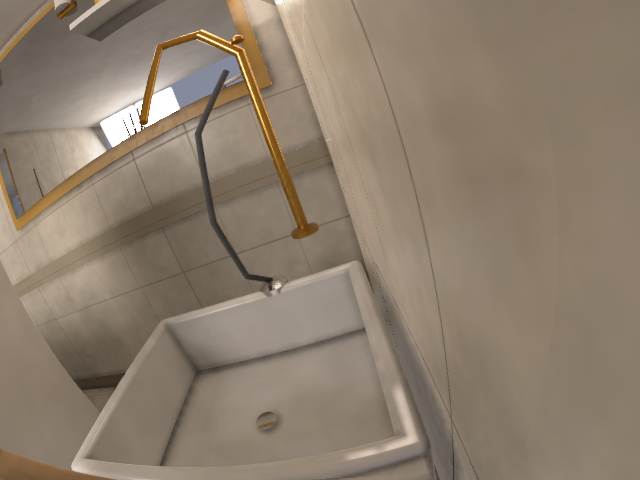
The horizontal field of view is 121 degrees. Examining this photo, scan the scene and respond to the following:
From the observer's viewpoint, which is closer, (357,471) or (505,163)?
(505,163)

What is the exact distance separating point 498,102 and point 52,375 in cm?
119.7

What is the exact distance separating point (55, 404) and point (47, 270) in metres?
1.17

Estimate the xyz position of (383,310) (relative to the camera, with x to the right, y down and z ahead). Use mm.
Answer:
(246, 273, 1137)

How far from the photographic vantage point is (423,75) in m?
0.13

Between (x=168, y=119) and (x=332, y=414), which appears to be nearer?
(x=332, y=414)

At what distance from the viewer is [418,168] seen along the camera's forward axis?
20.1 cm

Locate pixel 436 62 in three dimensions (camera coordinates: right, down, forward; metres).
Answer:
(0.052, -0.080, 0.114)

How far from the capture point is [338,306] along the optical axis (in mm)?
1052

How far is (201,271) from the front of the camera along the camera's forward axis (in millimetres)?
1389

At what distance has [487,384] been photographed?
174mm

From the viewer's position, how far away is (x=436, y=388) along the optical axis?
0.39 m

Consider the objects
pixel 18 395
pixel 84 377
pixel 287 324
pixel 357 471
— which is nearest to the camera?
pixel 357 471

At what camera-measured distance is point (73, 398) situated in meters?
0.69

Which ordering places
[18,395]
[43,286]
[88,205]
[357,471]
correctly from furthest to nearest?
[43,286]
[88,205]
[18,395]
[357,471]

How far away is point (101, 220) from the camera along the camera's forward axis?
1280mm

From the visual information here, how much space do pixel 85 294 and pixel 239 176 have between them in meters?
1.23

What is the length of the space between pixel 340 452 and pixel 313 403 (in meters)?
0.47

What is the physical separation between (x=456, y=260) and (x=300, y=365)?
0.95 metres

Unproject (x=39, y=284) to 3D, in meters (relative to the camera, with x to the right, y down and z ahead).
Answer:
(-1.833, 0.291, 1.370)

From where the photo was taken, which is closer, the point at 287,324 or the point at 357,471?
the point at 357,471

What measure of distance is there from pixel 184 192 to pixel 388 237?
1.10 metres

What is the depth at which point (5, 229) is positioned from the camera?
4.101ft
